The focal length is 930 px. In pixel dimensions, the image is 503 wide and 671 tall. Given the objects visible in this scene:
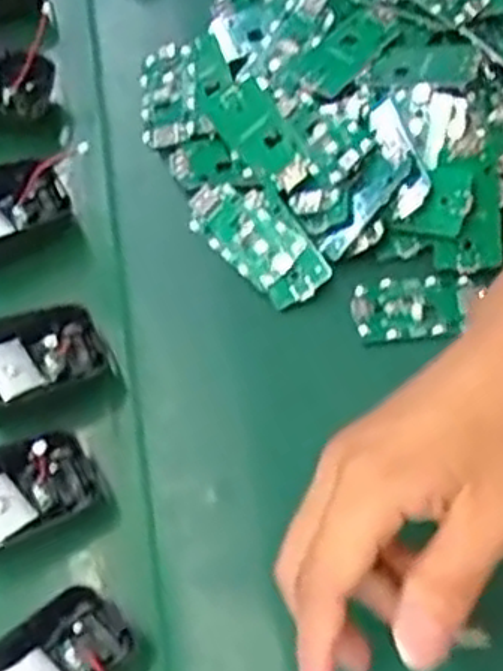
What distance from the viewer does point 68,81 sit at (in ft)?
1.73

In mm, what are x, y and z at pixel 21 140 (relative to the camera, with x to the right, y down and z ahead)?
(-125, -106, 515)

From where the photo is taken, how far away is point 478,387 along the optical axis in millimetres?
315

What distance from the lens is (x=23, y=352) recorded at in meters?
0.45

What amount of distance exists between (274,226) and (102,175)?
0.330ft

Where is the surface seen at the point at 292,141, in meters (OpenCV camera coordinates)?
(0.021, -0.098, 0.479)

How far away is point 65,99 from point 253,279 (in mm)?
160

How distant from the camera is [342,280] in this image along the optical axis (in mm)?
457

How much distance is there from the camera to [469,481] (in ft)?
1.00

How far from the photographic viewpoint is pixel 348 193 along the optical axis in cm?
46.0

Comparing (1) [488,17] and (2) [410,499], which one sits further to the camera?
(1) [488,17]

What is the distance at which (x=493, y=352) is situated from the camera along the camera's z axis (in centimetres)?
32.5

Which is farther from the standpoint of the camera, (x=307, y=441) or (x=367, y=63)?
(x=367, y=63)

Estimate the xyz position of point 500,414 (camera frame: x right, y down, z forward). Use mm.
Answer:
(84, 27, 310)

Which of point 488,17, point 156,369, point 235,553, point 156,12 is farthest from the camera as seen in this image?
point 156,12

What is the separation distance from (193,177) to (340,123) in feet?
0.26

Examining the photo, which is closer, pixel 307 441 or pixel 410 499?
pixel 410 499

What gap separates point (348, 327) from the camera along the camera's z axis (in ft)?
1.47

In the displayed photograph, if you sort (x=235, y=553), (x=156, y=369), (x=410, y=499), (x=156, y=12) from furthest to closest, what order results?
1. (x=156, y=12)
2. (x=156, y=369)
3. (x=235, y=553)
4. (x=410, y=499)

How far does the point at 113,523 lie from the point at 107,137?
0.20 meters

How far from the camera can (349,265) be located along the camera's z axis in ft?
1.50

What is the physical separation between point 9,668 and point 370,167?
284 mm

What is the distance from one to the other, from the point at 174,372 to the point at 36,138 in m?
0.16
